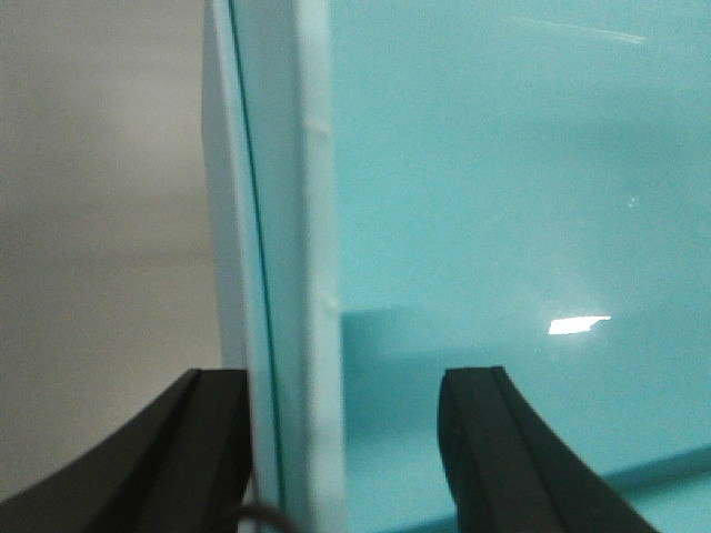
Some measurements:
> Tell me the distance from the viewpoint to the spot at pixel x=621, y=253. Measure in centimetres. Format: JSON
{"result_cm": 22.2}
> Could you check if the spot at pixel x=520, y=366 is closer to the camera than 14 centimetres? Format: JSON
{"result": false}
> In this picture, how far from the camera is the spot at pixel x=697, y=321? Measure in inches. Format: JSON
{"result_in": 9.2}
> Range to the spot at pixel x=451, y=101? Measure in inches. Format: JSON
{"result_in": 7.9}
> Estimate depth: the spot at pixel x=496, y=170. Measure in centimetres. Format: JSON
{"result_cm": 20.7}
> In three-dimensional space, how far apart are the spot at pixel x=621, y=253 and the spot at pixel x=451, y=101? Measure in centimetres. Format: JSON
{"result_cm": 9.4}
